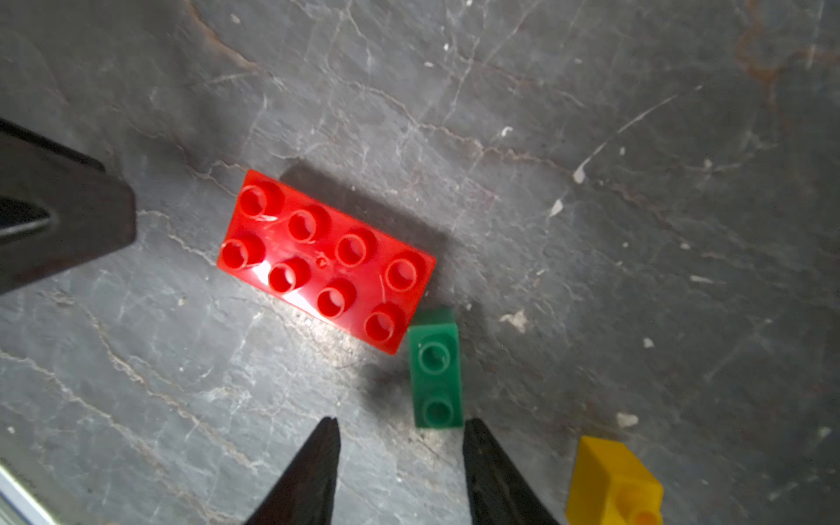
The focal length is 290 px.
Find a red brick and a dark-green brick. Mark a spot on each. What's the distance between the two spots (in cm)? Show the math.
Red brick: pixel (325, 260), depth ≈ 9.2 cm
Dark-green brick: pixel (436, 372), depth ≈ 8.8 cm
Difference in the image plane ≈ 4.6 cm
Depth difference = 9.2 − 8.8 = 0.4 cm
Straight-line distance = √(difference in the image plane² + depth difference²) = √(4.6² + 0.4²) = 4.6 cm
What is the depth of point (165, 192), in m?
0.113
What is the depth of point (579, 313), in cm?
10.5
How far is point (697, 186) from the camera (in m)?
0.097
